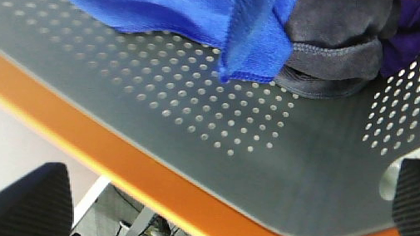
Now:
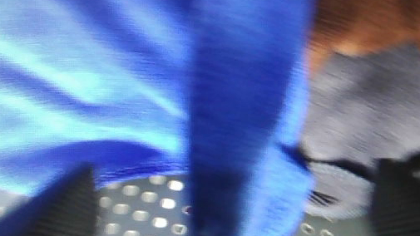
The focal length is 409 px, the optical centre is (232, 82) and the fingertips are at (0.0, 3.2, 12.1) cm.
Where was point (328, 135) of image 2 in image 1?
[307, 22]
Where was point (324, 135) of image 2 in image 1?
[305, 22]
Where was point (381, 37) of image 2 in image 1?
out of view
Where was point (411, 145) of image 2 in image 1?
[355, 30]
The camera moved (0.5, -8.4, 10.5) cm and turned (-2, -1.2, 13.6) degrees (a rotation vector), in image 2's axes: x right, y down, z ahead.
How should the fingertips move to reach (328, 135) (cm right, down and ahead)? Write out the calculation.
Same point in image 1: (307, 22)
Lens distortion: small
With the camera's turn undone = (307, 22) rotated by (2, 1.2, -13.6) degrees = (298, -10)
Parallax in y = -10 − 135 = -145 px
Pixels from centre = -10 − 82 = -92 px
Depth = (focal length × move down − pixels from centre × move ahead) / parallax = (409 × (-8.4) − (-92) × 10.5) / (-145) = (-3435.6 − (-966)) / (-145) = -2469.6 / (-145) = 17.0 cm
Right of the camera = (x − centre x) × depth / focal length = (328 − 232) × 17.0 / 409 = 4.0 cm
Down from the camera = (y − centre y) × depth / focal length = (135 − 82) × 17.0 / 409 = 2.2 cm
Offset = (right, down, depth) − fingertips = (4.0, 2.2, 17.0) − (0.0, 3.2, 12.1) = (4.0, -1.0, 4.9) cm
Would closing now pinch that exact spot? no
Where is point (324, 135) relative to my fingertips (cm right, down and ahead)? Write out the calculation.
Same point in image 1: (305, 22)
Lens distortion: small
With the camera's turn undone = (305, 22) rotated by (2, 1.2, -13.6) degrees = (296, -9)
Parallax in y = -9 − 135 = -144 px
Pixels from centre = -9 − 82 = -91 px
Depth = (focal length × move down − pixels from centre × move ahead) / parallax = (409 × (-8.4) − (-91) × 10.5) / (-144) = (-3435.6 − (-955.5)) / (-144) = -2480.1 / (-144) = 17.2 cm
Right of the camera = (x − centre x) × depth / focal length = (324 − 232) × 17.2 / 409 = 3.9 cm
Down from the camera = (y − centre y) × depth / focal length = (135 − 82) × 17.2 / 409 = 2.2 cm
Offset = (right, down, depth) − fingertips = (3.9, 2.2, 17.2) − (0.0, 3.2, 12.1) = (3.9, -1.0, 5.1) cm
Would closing now pinch that exact spot? no
